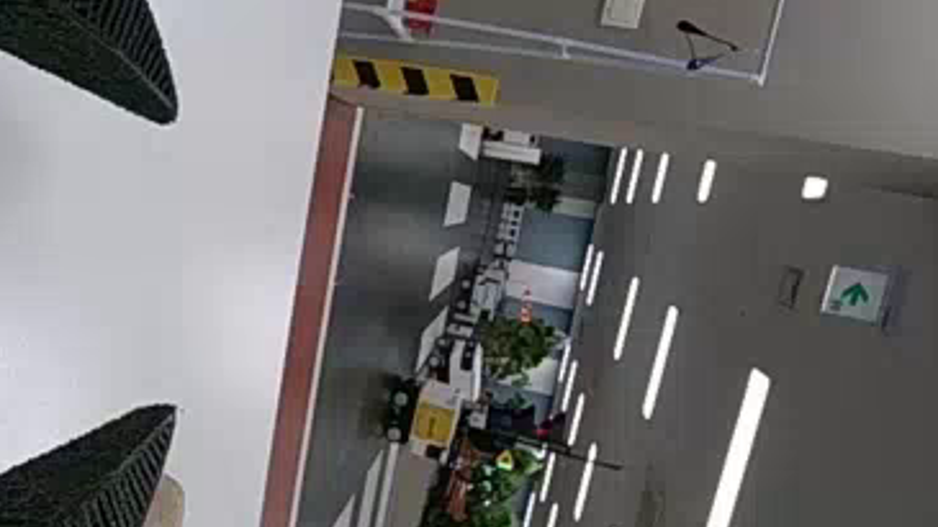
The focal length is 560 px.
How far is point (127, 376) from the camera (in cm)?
34.5
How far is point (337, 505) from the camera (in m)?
4.446
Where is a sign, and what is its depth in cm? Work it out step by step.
Location: (854, 296)
Opposite edges: (851, 316), (860, 270)
Size in pixels = sqrt((860 - 851)^2 + (316 - 270)^2) = 47 px
Actual size ≈ 21.3 cm
Depth = focal length * actual size / size in pixels = 560 * 21.3 / 47 = 253.8 cm
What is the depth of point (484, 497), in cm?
1110.7
